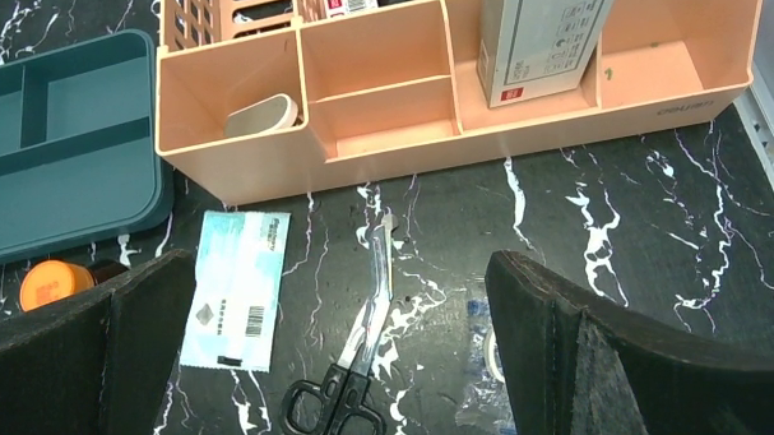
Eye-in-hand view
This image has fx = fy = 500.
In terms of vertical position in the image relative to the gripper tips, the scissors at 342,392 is further down.
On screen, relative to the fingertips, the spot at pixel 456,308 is lower.
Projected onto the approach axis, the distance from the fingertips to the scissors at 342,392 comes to 18mm.
